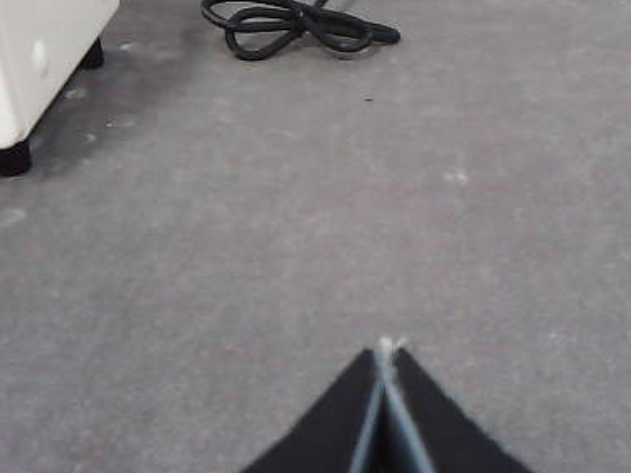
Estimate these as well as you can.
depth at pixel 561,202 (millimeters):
388
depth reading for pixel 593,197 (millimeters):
392
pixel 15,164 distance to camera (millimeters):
411
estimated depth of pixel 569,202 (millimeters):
388
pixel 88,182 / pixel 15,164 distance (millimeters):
37
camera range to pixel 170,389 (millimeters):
289
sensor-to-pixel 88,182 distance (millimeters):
411
